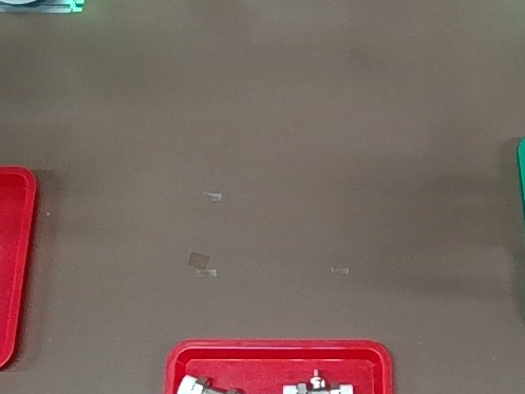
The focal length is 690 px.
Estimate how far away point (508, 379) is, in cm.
104.7
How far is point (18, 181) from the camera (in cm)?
113.3
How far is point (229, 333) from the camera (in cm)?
107.1
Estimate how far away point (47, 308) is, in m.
1.09
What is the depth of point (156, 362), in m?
1.05
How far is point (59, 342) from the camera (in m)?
1.07
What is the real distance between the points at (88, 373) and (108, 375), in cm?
3.3
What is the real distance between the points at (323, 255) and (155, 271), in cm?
27.1
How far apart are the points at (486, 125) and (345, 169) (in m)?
0.26
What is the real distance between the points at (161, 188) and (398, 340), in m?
0.47
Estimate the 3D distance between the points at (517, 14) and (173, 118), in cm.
65.2
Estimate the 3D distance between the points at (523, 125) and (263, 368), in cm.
60.9
